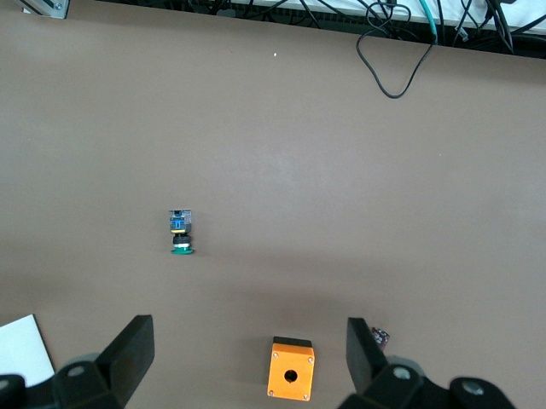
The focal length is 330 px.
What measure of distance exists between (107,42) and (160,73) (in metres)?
0.12

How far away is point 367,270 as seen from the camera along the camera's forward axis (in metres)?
0.60

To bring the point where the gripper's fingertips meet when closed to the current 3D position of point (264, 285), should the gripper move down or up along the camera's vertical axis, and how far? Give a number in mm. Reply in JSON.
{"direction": "down", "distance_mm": 87}

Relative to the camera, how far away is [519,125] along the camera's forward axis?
59.2 centimetres

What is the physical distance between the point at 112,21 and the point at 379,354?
2.363 feet

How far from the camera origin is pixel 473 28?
601 millimetres

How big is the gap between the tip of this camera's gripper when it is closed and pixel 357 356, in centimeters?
5.6

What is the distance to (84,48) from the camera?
2.009 ft

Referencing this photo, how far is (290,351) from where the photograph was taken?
1.822 ft

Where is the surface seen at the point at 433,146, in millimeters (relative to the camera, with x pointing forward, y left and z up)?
(597, -288, 107)

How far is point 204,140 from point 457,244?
1.649 feet

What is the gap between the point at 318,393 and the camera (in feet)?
2.00

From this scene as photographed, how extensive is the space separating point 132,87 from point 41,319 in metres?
0.47

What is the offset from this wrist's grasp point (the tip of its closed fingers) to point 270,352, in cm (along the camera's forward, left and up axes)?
(44.8, -0.1, -21.3)

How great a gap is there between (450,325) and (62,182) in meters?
0.77

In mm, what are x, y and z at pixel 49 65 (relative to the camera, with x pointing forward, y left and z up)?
(615, 424, 265)

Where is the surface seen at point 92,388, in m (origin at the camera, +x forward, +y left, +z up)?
(0.098, 0.055, -0.055)

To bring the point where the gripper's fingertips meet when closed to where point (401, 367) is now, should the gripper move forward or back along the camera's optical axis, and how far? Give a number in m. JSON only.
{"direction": "back", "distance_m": 0.057}

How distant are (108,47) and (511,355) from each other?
93.8cm

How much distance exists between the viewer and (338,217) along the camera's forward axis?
23.79 inches

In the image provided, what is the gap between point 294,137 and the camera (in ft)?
1.98

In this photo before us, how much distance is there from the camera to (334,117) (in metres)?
0.60
